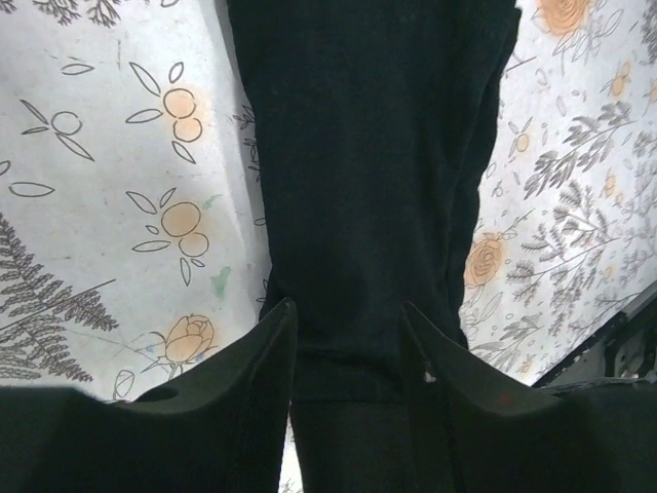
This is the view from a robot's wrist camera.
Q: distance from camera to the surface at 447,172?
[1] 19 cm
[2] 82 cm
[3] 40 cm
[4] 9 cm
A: [1] 19 cm
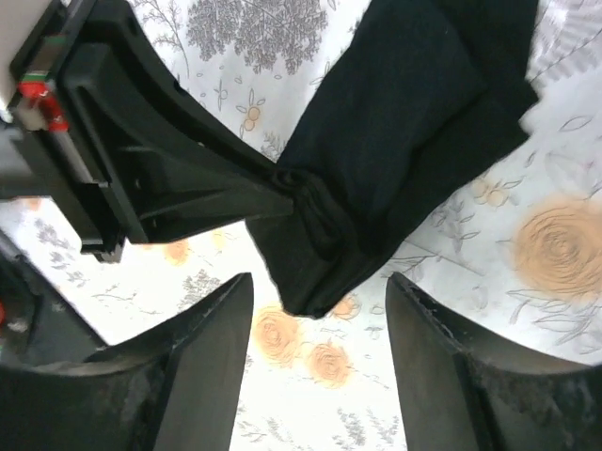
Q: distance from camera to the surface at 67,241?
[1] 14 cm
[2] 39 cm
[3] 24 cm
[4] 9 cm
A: [2] 39 cm
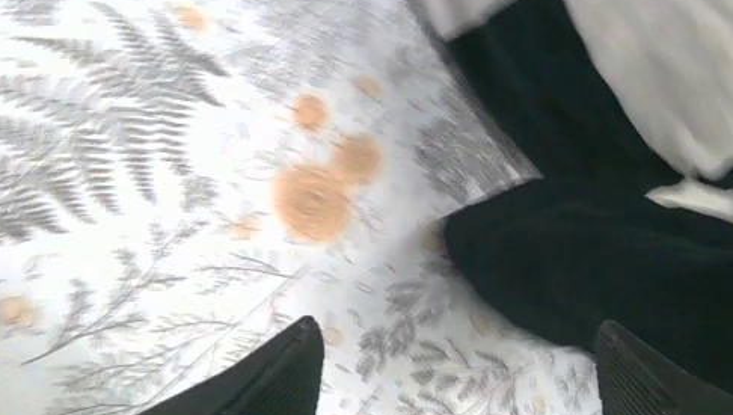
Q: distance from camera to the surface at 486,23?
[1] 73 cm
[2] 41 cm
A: [2] 41 cm
